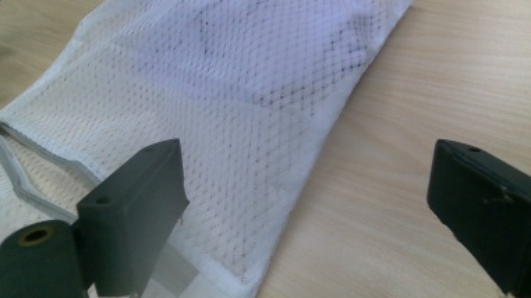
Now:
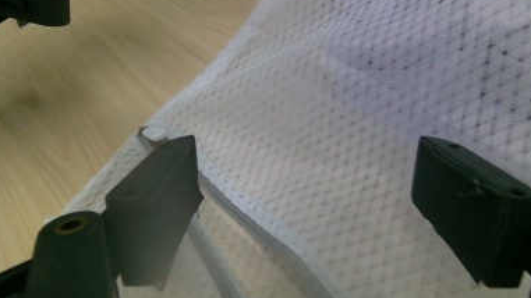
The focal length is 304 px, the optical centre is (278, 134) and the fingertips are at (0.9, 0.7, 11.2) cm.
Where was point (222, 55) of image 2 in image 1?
[56, 63]
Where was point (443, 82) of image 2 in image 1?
[196, 52]
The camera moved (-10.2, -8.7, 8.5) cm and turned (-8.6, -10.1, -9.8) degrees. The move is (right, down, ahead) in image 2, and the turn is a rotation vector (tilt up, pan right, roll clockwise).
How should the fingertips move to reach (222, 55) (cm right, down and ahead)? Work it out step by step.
In image 1: (56, 63)
Lens distortion: small
With the camera's turn undone = (56, 63) rotated by (8.6, 10.1, 9.8) degrees = (138, -8)
Disparity in x = 138 − 222 = -84 px
Pixels from centre = 138 − 278 = -140 px
Depth = (focal length × move right − pixels from centre × move ahead) ÷ disparity = (304 × (-10.2) − (-140) × 8.5) ÷ (-84) = (-3100.8 − (-1190)) ÷ (-84) = -1910.8 ÷ (-84) = 22.7 cm
Right of the camera = (x − centre x) × depth ÷ focal length = (222 − 278) × 22.7 ÷ 304 = -4.2 cm
Down from the camera = (y − centre y) × depth ÷ focal length = (55 − 134) × 22.7 ÷ 304 = -5.9 cm
Offset = (right, down, depth) − fingertips = (-4.2, -5.9, 22.7) − (0.9, 0.7, 11.2) = (-5.1, -6.6, 11.5) cm
If I closed now, would that point be between the fingertips? no
